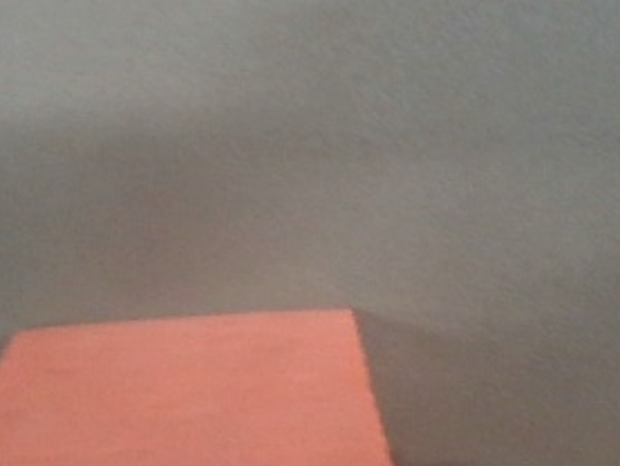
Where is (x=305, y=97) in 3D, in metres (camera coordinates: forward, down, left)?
(0.149, -0.023, 0.001)

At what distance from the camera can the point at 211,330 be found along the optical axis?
15.7cm

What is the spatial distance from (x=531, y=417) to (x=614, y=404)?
16 millimetres

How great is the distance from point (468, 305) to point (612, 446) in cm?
4.4

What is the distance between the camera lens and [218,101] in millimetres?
148

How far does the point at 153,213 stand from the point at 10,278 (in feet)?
0.097

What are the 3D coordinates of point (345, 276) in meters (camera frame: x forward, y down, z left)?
(0.160, 0.008, -0.006)

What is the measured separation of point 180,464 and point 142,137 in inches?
2.33

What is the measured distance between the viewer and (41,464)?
11.7cm

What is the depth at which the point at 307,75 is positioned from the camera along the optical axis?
148mm

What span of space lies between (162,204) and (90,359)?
1.16 inches

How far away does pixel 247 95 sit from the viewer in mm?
148

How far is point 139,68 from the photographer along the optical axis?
5.75 inches

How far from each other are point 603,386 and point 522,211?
1.59 inches

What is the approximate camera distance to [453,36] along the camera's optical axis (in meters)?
0.147

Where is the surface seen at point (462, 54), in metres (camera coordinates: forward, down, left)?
(0.148, -0.031, -0.026)

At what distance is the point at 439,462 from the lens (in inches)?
6.86

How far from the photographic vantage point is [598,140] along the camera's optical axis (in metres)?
0.155
